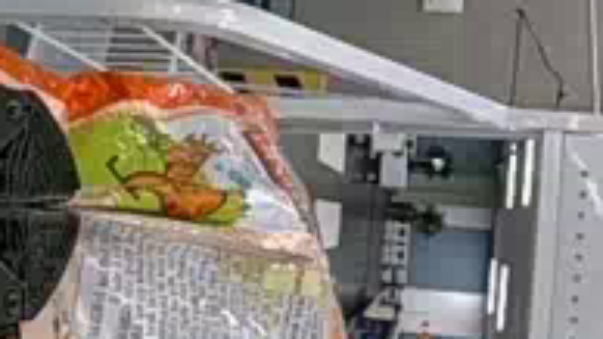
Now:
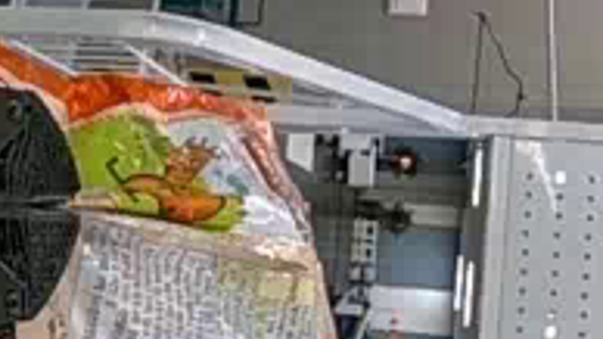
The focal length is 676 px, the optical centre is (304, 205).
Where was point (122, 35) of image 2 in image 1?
[147, 18]
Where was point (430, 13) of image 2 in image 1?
[466, 11]
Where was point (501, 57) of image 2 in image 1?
[540, 54]
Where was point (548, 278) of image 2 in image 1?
out of view
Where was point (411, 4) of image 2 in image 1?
[447, 1]
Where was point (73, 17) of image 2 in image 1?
out of view
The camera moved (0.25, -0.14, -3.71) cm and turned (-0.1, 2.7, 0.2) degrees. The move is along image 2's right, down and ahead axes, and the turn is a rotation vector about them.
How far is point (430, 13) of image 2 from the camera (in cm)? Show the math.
Same point in image 1: (466, 11)
Lens distortion: small
Corrected for the turn = (466, 11) rotated by (0.1, -2.7, -0.2) degrees = (432, 11)
Disparity in x = 432 - 430 = 2 px, too small to triangulate
Depth: about 219.8 cm
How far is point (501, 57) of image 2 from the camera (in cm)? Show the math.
Same point in image 1: (540, 54)
Lens distortion: small
Corrected for the turn = (540, 54) rotated by (0.1, -2.7, -0.2) degrees = (504, 54)
Disparity in x = 504 - 501 = 3 px, too small to triangulate
Depth: about 213.3 cm
